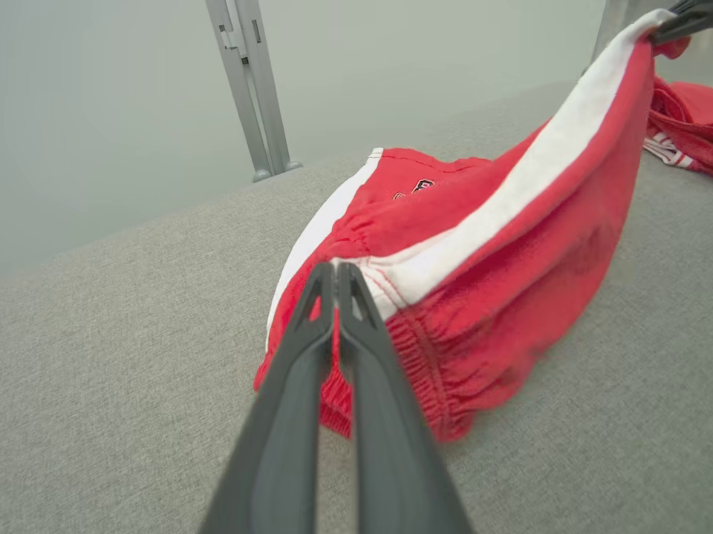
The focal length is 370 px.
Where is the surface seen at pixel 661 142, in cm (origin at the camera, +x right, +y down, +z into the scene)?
(32.7, -13.4, 40.0)

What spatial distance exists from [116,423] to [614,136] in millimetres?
321

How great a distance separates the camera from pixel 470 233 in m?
0.132

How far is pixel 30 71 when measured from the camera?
0.465m

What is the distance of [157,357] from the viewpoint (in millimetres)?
244

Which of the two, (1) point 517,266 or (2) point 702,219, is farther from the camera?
(2) point 702,219

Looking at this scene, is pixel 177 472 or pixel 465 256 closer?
pixel 465 256

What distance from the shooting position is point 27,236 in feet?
1.900

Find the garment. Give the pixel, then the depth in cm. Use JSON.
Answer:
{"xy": [489, 244], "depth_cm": 13.3}

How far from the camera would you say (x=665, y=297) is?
0.265 metres

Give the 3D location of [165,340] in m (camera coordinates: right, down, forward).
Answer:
(-0.139, 0.053, 0.254)

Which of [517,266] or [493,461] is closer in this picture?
[517,266]

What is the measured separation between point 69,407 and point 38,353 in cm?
7.1

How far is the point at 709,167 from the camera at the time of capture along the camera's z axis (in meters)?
0.368

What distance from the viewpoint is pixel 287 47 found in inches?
24.77

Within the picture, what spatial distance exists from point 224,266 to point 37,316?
167 millimetres

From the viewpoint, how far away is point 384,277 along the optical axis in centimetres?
11.4

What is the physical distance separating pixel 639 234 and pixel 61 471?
0.442m
